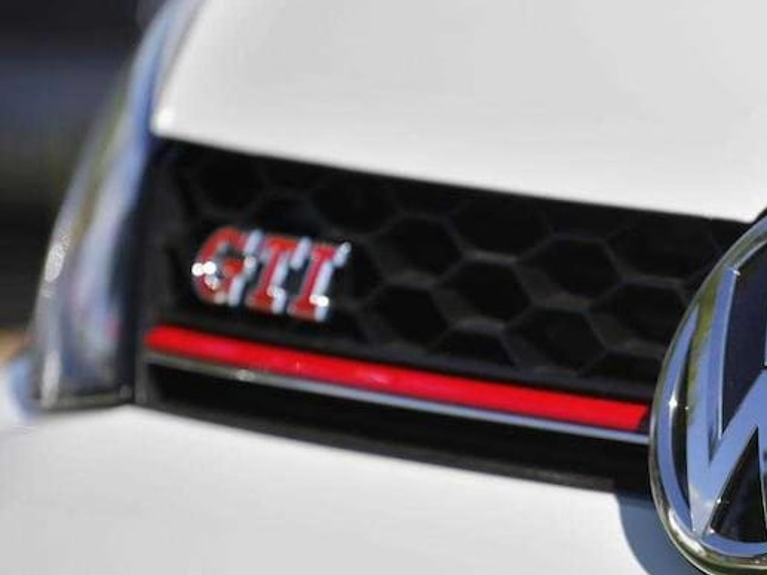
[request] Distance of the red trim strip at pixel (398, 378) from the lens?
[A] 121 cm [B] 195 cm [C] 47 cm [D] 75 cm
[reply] [A] 121 cm
